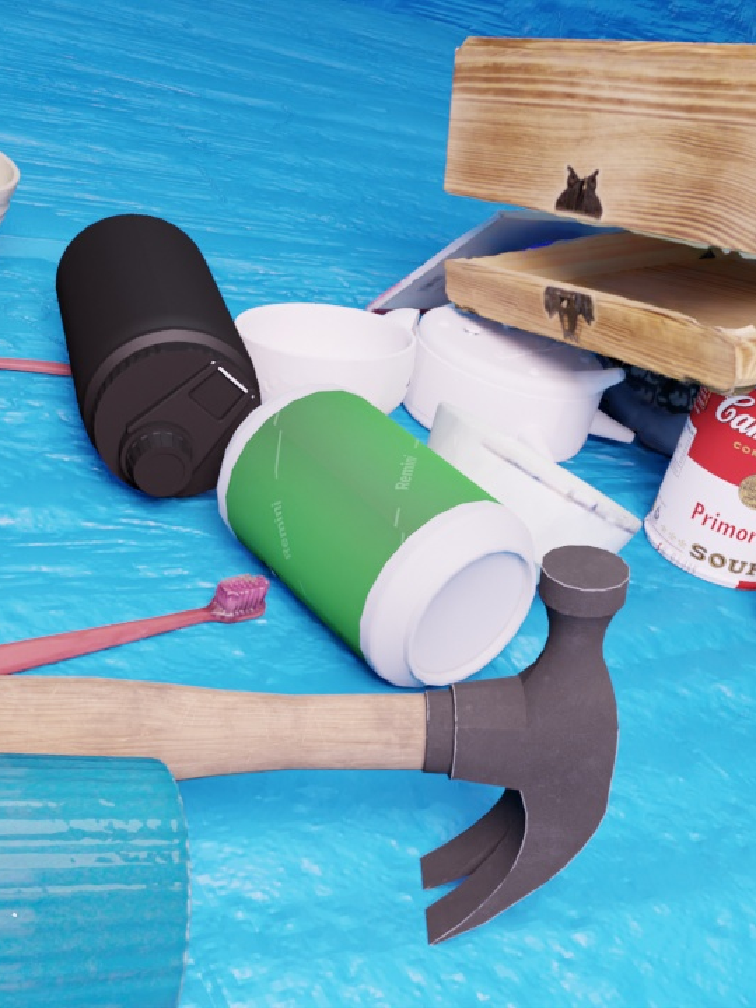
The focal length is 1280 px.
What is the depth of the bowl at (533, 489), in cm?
63.6
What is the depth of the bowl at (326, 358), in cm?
74.4
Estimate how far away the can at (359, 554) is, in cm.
56.4
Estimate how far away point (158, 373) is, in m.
0.61
